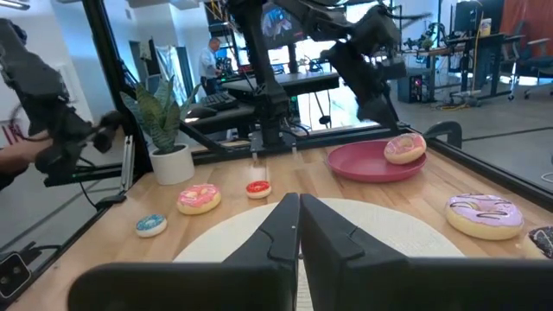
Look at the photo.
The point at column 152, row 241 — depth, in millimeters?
About 440mm.
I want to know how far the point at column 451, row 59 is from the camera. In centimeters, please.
About 437.7cm.
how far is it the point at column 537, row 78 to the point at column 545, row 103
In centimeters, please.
About 78.7cm.
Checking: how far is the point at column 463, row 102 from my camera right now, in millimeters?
About 4111mm.
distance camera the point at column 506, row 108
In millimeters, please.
About 3618mm.
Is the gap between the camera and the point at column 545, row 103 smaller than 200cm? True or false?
False.
